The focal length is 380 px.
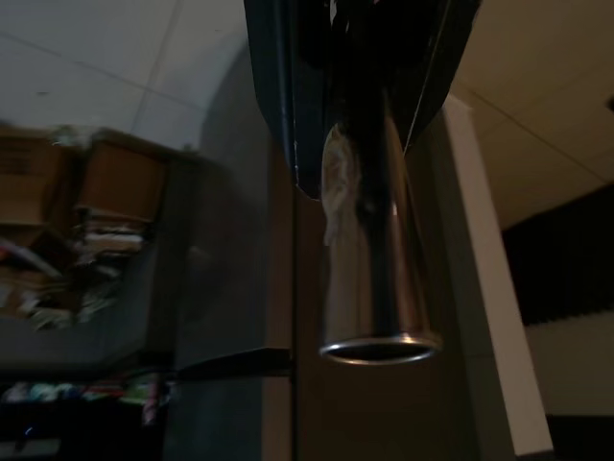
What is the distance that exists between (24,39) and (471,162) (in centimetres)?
112.8

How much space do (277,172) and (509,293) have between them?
0.610 metres

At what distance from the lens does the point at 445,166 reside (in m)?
0.949

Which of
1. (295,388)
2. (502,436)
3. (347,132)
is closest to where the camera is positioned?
(347,132)

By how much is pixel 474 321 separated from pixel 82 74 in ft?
3.785

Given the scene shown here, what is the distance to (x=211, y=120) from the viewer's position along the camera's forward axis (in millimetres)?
1060

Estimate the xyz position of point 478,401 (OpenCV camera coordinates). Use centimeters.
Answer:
(36.8, 35.6, 81.3)

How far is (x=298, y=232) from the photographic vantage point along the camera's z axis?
2.233 ft

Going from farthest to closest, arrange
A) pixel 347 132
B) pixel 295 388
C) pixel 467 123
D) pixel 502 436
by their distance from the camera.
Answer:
pixel 467 123
pixel 502 436
pixel 295 388
pixel 347 132

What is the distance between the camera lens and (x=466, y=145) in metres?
0.983

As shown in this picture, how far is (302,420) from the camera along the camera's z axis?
22.23 inches

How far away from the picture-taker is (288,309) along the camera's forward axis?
2.020 feet

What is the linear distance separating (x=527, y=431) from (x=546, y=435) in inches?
2.67

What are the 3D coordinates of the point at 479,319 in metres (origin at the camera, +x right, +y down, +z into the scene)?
(0.381, 0.184, 0.838)

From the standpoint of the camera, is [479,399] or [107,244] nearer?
[479,399]

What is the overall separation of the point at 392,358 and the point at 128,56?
3.645ft

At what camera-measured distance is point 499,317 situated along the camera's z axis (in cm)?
83.9

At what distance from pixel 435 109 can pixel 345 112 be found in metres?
0.023

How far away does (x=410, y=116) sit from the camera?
2.91 inches

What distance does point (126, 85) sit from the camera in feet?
3.401

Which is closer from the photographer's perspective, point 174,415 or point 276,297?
point 276,297

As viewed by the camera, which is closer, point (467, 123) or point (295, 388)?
point (295, 388)

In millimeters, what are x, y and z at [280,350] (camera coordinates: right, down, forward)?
(-40, 175, 586)
